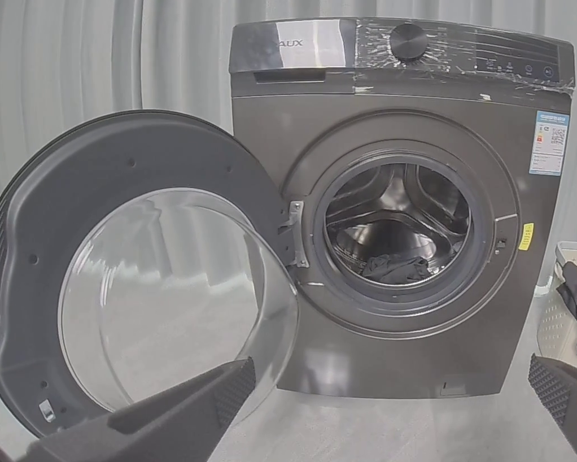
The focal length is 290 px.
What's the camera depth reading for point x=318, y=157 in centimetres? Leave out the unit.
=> 49.9
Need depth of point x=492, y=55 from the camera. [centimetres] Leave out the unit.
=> 33.0
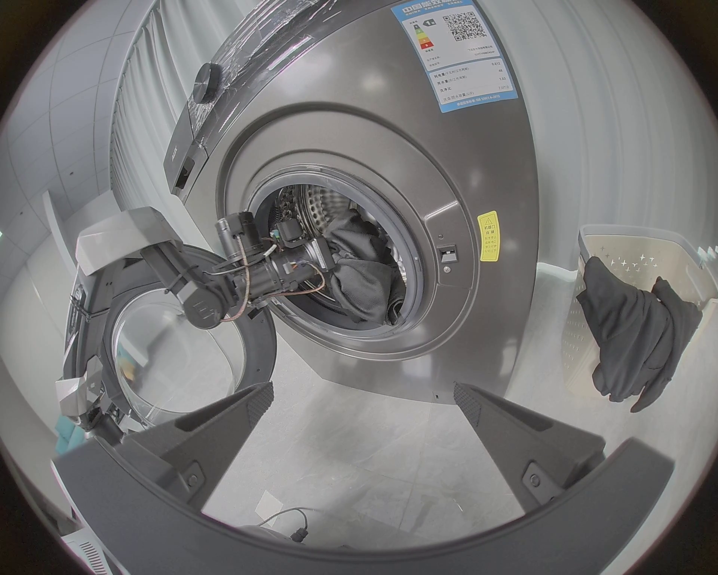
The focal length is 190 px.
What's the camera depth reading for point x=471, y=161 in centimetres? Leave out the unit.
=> 13.6
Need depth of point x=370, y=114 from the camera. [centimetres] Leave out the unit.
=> 14.0
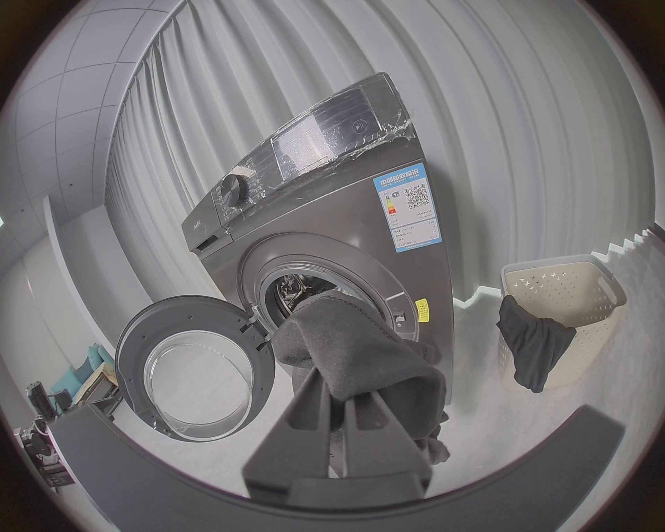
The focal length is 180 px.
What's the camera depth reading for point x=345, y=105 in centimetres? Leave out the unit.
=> 18.1
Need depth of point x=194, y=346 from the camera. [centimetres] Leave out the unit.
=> 36.2
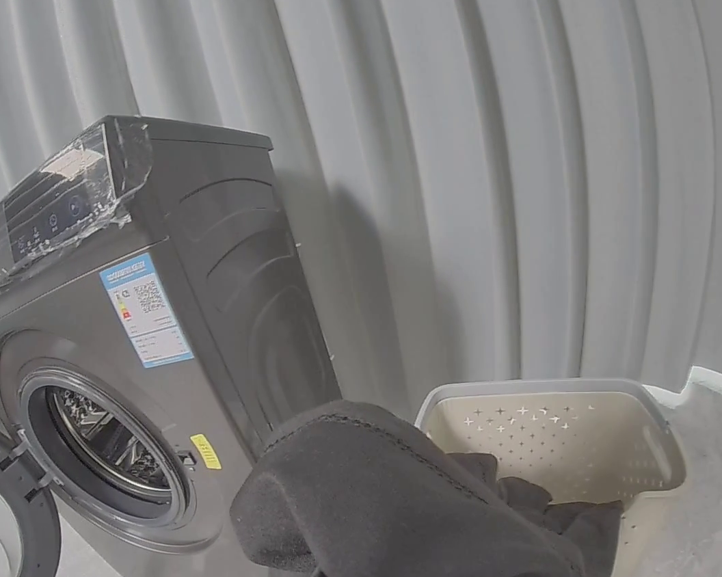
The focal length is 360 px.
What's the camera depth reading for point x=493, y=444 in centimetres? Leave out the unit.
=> 61.5
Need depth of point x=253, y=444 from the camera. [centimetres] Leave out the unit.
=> 37.2
